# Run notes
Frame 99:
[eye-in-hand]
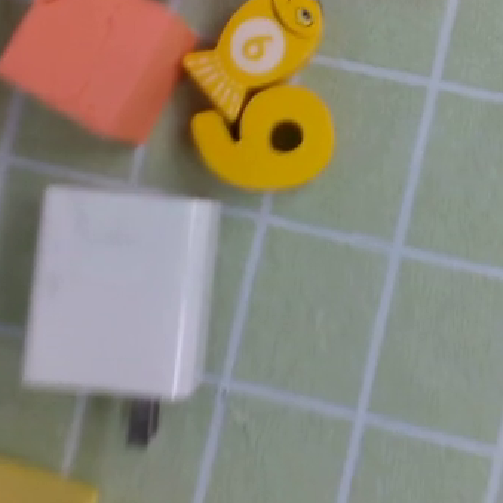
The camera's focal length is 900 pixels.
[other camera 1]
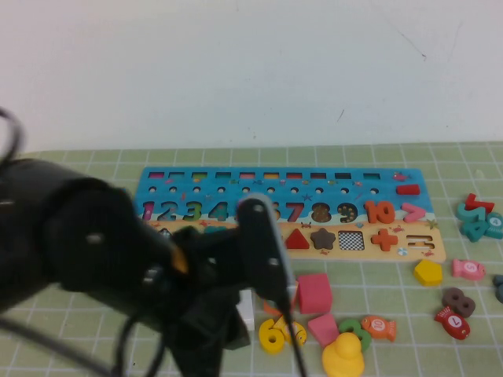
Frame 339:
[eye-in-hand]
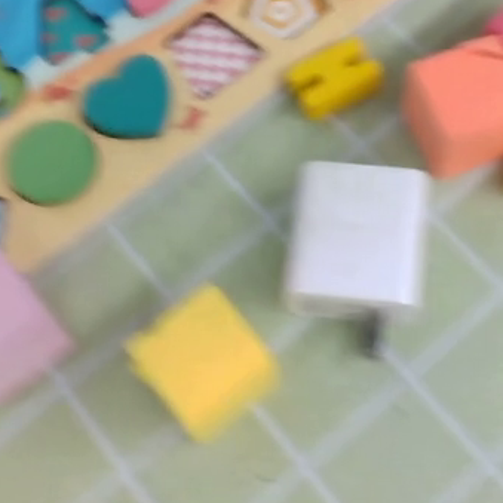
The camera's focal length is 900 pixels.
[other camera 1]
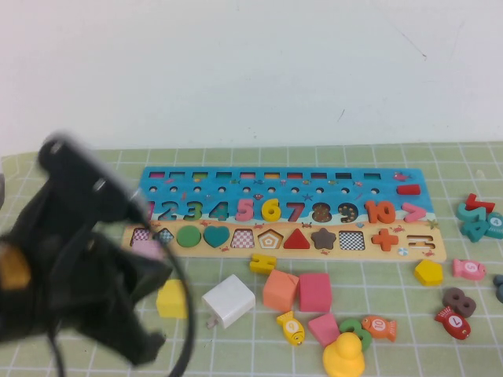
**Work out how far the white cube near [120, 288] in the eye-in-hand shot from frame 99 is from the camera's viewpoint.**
24.0 centimetres or so.

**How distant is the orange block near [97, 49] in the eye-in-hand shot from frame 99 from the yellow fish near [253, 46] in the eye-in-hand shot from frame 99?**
Best guess: 4.5 centimetres.

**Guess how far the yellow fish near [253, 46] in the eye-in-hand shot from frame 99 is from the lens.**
Looks like 25.4 centimetres.

